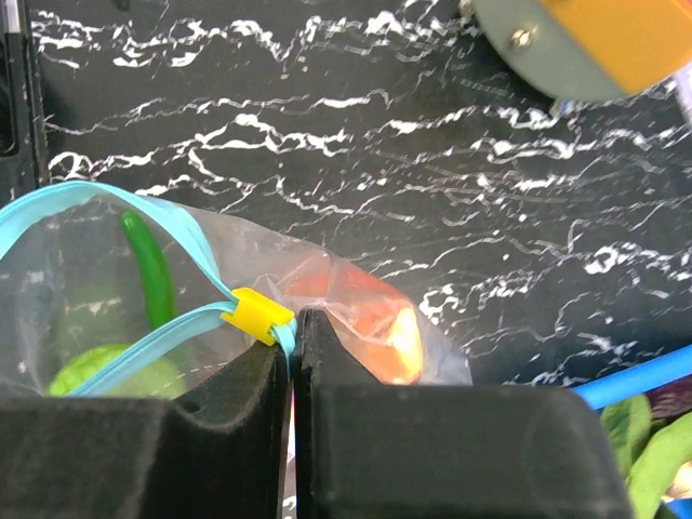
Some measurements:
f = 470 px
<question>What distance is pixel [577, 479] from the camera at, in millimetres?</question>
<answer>31 mm.</answer>
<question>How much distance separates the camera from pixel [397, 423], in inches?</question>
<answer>1.3 in.</answer>
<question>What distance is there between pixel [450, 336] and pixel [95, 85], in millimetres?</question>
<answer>413 mm.</answer>
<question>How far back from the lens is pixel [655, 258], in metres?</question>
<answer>0.519 m.</answer>
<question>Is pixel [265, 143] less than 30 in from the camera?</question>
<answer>Yes.</answer>
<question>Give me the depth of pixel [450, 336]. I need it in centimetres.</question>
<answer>44.9 cm.</answer>
